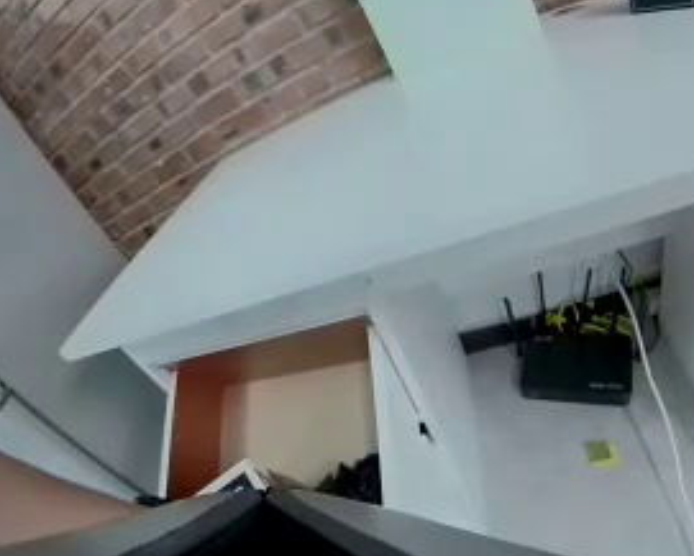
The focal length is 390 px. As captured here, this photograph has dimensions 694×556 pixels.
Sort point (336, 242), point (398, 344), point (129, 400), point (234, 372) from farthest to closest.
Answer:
point (129, 400) > point (234, 372) > point (398, 344) > point (336, 242)

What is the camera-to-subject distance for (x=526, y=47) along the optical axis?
1.607 ft

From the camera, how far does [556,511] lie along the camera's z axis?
2.151 ft

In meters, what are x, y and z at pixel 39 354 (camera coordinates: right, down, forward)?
(-0.601, 0.149, 0.615)

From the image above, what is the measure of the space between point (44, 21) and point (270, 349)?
893mm

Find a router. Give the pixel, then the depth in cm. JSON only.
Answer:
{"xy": [574, 370], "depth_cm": 83.3}

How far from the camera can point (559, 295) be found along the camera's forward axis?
89.6cm

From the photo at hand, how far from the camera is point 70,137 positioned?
0.799 meters

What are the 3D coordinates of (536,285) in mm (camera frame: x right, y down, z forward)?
(437, 15, 878)

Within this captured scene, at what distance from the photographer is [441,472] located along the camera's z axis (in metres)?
0.465

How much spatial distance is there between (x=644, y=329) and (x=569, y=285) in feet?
0.632

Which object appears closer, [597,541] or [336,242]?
[336,242]

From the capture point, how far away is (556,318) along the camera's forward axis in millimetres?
926

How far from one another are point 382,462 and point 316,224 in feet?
0.711

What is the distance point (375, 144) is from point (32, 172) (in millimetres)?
815

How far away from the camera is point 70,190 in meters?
0.818

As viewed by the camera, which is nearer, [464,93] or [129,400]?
[464,93]

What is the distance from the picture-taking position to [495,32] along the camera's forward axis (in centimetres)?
53.2
